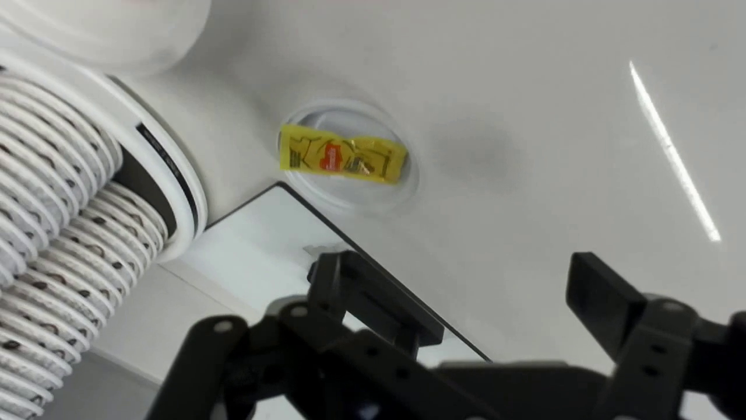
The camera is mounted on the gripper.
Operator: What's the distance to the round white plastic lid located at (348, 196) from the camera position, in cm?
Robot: Roughly 30.6 cm from the viewpoint.
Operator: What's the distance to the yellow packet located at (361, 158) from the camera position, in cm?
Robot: Roughly 22.3 cm from the viewpoint.
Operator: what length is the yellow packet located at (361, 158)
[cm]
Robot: Somewhere around 6.7 cm.
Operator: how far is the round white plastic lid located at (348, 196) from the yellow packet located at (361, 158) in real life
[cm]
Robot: It's about 8.6 cm.
